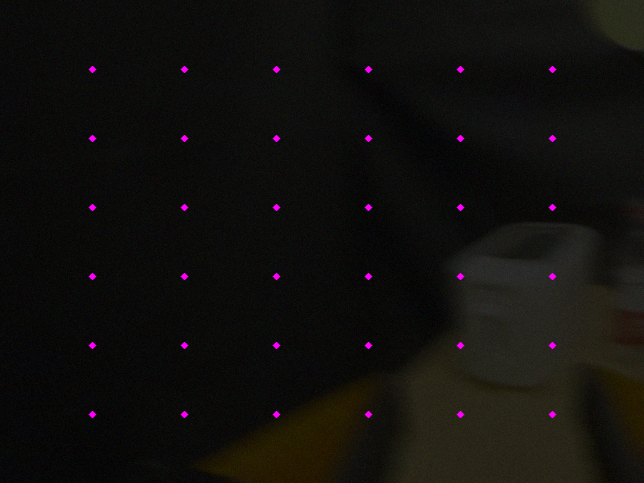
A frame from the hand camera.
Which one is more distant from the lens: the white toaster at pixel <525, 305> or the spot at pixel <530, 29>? the spot at pixel <530, 29>
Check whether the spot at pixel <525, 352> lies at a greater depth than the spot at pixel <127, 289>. no
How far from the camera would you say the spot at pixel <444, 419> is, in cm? 47.9 cm
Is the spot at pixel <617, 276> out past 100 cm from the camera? no
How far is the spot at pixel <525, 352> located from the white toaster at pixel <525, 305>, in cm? 7.0 cm
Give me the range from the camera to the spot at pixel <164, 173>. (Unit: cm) 70.7 cm
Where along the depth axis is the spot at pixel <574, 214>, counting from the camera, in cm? 71.8 cm
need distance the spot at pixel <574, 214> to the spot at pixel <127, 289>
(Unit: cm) 76.7 cm
